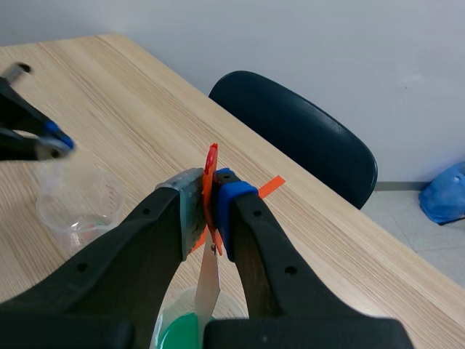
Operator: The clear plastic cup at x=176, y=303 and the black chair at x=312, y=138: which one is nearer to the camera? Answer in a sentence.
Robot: It's the clear plastic cup.
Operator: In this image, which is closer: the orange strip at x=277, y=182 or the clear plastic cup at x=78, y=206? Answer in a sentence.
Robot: The clear plastic cup is nearer the lens.
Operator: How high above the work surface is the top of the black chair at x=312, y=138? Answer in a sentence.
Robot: Its top is 6.7 cm up.
